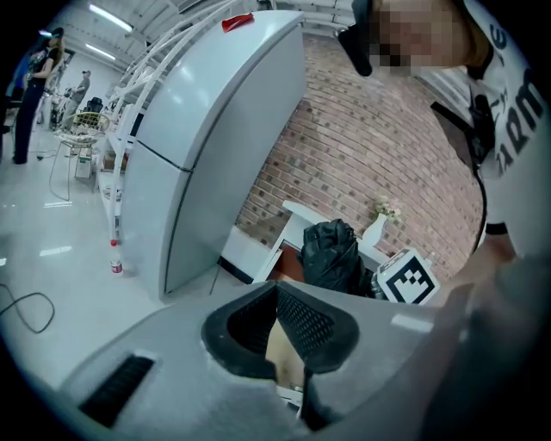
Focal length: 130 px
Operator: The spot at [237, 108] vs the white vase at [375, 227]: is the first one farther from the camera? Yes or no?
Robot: No
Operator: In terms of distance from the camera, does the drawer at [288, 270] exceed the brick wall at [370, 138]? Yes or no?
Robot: No
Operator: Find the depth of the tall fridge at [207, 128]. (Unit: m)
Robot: That's 0.316 m.
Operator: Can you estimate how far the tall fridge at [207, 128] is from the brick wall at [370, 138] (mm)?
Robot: The distance is about 973 mm.
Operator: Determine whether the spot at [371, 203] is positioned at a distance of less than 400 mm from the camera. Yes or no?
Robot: No
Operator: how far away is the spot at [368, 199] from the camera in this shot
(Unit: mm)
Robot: 745 mm, roughly.
